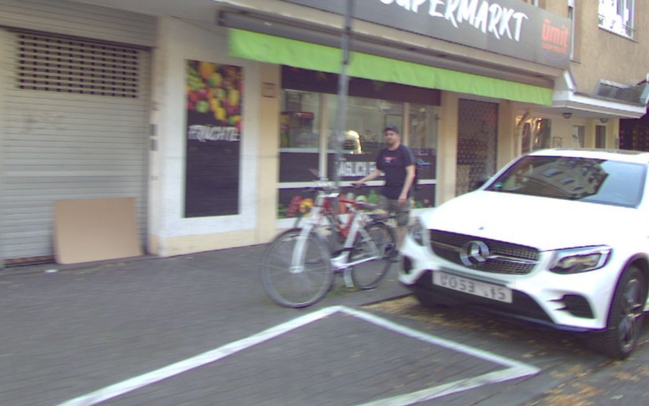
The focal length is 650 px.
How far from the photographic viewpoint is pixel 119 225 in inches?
316

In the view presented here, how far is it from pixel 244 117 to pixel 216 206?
1281mm

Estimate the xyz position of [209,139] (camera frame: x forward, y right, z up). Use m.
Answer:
(8.52, -1.55, 0.81)

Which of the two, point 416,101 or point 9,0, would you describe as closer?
point 9,0

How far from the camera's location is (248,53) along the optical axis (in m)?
7.58

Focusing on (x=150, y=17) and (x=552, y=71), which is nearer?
(x=150, y=17)

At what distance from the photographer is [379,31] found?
30.6ft

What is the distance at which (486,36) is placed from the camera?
11223mm

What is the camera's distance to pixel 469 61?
11333 mm

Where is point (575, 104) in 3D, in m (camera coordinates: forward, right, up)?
(14.91, 5.38, 2.09)

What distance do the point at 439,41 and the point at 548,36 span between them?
3.53 metres

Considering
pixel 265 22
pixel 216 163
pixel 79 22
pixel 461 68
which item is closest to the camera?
pixel 79 22

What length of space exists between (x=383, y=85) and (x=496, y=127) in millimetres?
4640

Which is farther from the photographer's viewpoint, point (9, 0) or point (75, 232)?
point (75, 232)

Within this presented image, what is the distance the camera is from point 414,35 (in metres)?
9.93

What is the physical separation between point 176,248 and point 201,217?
21.0 inches

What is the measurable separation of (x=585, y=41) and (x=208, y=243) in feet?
42.4

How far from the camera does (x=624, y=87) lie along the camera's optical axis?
18.2 m

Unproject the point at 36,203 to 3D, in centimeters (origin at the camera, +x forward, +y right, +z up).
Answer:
(717, -336, -2)

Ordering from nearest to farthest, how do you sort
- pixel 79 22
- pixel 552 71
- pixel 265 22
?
1. pixel 79 22
2. pixel 265 22
3. pixel 552 71

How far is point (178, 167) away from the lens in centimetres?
817

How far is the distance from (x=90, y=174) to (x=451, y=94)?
771 cm

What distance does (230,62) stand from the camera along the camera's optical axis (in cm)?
874
